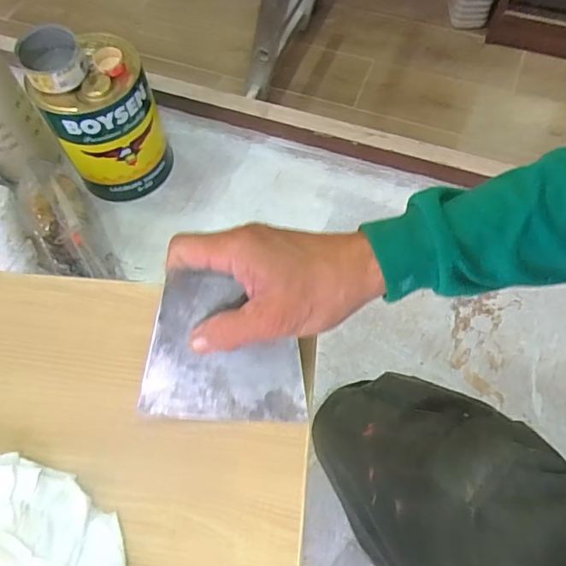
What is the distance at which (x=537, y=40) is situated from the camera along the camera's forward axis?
143.1 centimetres

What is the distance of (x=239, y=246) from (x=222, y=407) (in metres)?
0.110

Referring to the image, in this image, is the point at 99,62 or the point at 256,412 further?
the point at 99,62

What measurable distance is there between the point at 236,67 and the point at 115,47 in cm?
92.4

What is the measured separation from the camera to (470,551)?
15.51 inches

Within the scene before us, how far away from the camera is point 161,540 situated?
0.299 meters

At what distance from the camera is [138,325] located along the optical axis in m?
0.361

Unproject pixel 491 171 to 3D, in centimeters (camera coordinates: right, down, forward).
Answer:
(33.6, -18.0, 80.3)

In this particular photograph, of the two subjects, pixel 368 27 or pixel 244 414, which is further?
pixel 368 27

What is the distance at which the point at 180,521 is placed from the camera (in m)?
0.303

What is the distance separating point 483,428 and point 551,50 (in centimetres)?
143.0

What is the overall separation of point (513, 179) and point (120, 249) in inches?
25.83

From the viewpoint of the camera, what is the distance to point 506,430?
42.2cm

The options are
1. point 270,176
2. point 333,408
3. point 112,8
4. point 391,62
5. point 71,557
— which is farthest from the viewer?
point 112,8

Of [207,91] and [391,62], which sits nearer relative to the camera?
[207,91]

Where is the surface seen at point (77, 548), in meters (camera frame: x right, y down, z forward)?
(-0.120, 0.155, 0.292)

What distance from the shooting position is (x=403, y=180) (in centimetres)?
84.2

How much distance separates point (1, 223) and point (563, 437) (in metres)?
0.799

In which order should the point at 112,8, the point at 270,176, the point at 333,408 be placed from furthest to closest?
the point at 112,8 > the point at 270,176 > the point at 333,408

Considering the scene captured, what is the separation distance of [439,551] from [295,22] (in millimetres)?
1429

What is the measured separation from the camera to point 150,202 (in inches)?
33.43

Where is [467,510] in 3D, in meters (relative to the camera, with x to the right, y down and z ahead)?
(0.146, 0.181, 0.395)

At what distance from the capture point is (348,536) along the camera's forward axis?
61.1 cm
